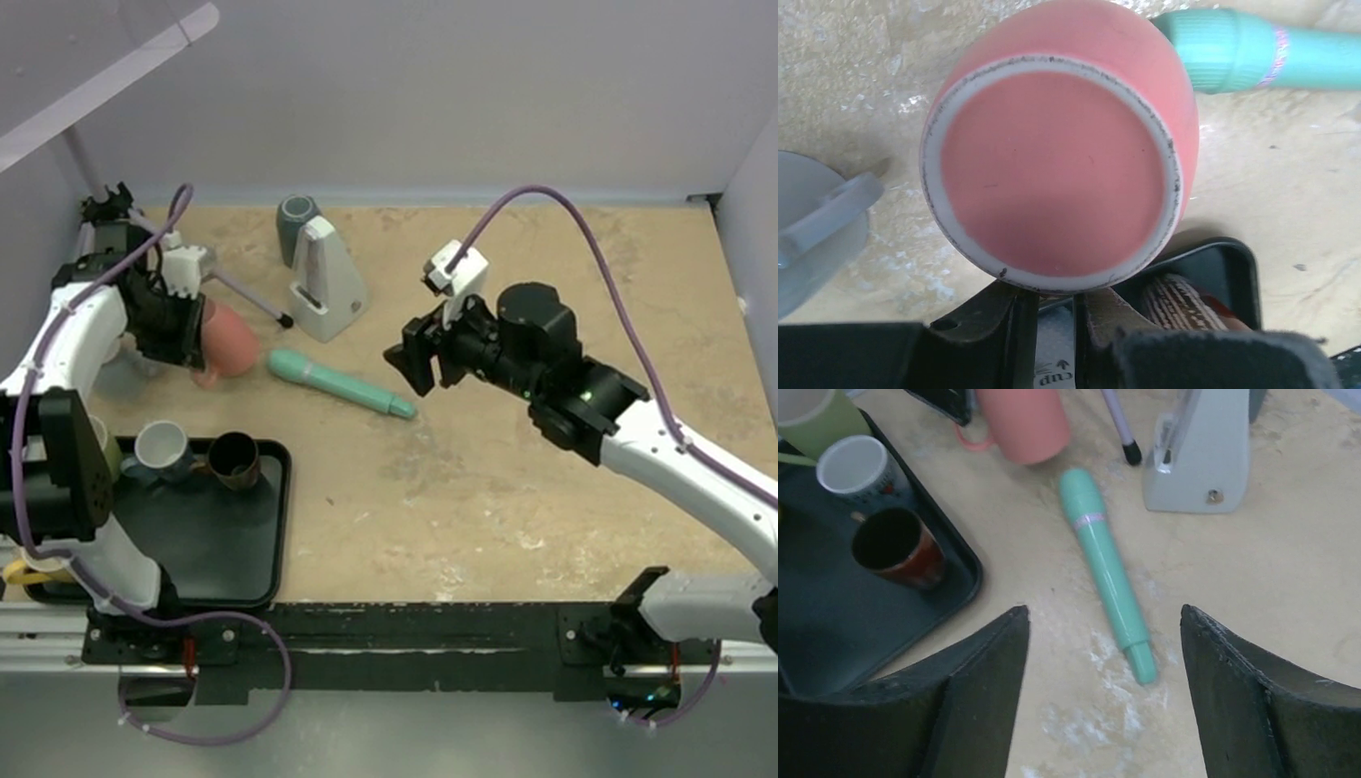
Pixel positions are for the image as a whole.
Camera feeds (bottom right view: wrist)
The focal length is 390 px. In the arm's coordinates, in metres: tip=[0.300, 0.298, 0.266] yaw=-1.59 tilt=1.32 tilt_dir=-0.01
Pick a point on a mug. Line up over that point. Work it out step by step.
Mug: pixel (1020, 403)
Spot straight below the gripper: (1118, 722)
Gap right in the picture: about -0.085 m
Gap up in the picture: about 0.266 m
Picture right, in the arm's axes = (cos(yaw), sin(yaw)) = (cos(-1.59), sin(-1.59)) = (-0.019, -1.000)
Picture up, in the arm's axes = (-sin(yaw), cos(yaw)) = (1.000, -0.019)
Move = gap right * picture right + gap up * picture up = -0.085 * (-0.019, -1.000) + 0.266 * (1.000, -0.019) = (0.268, 0.080) m
New position = tip + move = (0.300, 0.298) + (0.268, 0.080) = (0.568, 0.378) m
Length of the move = sqrt(0.268^2 + 0.080^2) = 0.280 m
Lined up before the move (within 0.02 m)? 0.280 >= 0.02, so no
